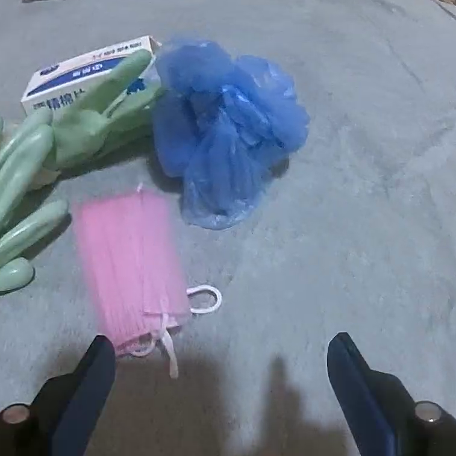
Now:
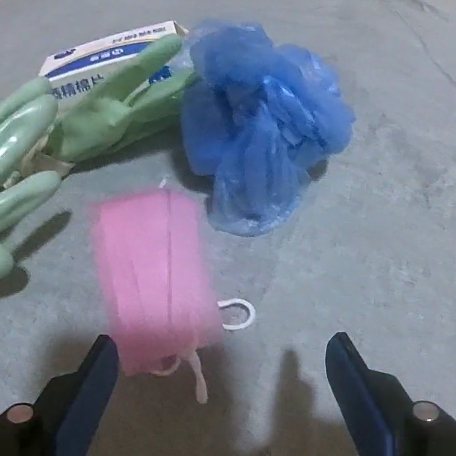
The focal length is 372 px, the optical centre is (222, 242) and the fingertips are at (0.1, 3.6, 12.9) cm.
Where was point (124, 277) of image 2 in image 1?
[106, 271]
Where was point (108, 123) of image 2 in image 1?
[89, 133]
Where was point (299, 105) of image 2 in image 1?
[254, 110]
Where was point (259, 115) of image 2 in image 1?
[220, 120]
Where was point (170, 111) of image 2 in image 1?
[144, 121]
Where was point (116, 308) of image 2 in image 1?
[99, 298]
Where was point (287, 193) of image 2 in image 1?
[251, 189]
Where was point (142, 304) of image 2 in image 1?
[121, 294]
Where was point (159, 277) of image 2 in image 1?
[136, 270]
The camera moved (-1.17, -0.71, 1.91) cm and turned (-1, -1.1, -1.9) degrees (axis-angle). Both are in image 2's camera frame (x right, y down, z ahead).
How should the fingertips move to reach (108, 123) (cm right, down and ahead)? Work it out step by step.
Match in image 1: (89, 133)
Lens distortion: too large to triangulate
Estimated depth ≈ 18.1 cm
Right of the camera ≈ -6.0 cm
Down from the camera ≈ -6.2 cm
Offset = (right, down, depth) - fingertips = (-6.0, -6.2, 18.1) - (0.1, 3.6, 12.9) = (-6.1, -9.8, 5.2) cm
Between the fingers? no
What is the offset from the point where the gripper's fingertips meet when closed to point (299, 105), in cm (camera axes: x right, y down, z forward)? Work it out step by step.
Match in image 1: (254, 110)
Lens distortion: too large to triangulate
Estimated depth ≈ 14.3 cm
Right of the camera ≈ 3.2 cm
Down from the camera ≈ -5.6 cm
Offset = (right, down, depth) - fingertips = (3.2, -5.6, 14.3) - (0.1, 3.6, 12.9) = (3.1, -9.2, 1.4) cm
Between the fingers? no
